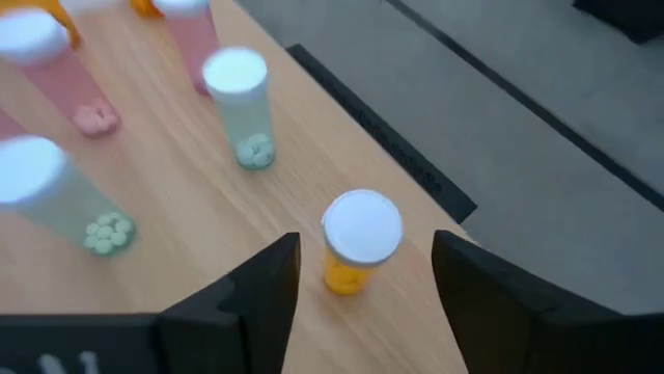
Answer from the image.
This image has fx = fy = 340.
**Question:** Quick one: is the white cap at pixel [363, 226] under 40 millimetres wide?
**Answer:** Yes

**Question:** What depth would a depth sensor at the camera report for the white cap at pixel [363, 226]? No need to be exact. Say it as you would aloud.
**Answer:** One hundred eleven millimetres

